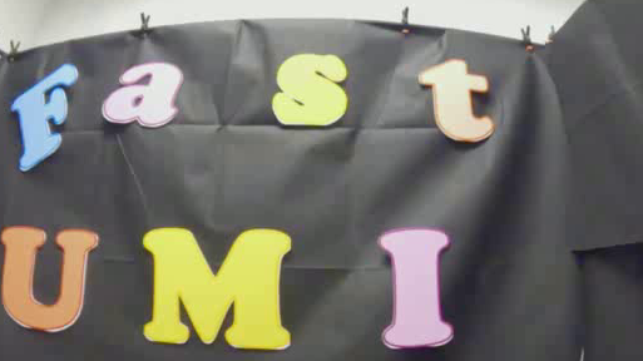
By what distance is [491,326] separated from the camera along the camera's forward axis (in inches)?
32.63

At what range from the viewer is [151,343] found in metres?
0.828

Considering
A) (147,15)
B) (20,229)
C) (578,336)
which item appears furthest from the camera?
(147,15)

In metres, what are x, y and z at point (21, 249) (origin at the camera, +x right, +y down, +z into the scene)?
(-0.831, 0.175, 0.871)

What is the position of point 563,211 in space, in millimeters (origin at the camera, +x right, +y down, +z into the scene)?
(604, 66, 881)

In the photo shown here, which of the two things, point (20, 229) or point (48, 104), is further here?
point (48, 104)

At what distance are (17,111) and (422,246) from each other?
131.6 centimetres

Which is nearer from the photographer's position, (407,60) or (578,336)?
(578,336)

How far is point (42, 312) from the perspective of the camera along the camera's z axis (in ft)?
2.683

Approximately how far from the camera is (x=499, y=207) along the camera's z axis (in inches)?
35.86

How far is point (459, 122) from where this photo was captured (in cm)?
100.6

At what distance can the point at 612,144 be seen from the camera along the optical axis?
2.489 feet

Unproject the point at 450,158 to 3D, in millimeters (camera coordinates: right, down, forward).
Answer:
(320, -70, 976)

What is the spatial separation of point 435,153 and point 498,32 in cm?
64.3

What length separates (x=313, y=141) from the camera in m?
0.996

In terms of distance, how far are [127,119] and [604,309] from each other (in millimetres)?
1326

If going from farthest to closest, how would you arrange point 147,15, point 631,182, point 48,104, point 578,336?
point 147,15
point 48,104
point 578,336
point 631,182

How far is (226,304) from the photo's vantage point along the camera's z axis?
86.7cm

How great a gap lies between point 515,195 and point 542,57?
1.799 ft

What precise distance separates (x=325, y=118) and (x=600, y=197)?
0.714 metres

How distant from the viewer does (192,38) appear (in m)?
1.128

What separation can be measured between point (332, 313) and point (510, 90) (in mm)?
832

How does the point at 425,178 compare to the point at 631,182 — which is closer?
the point at 631,182
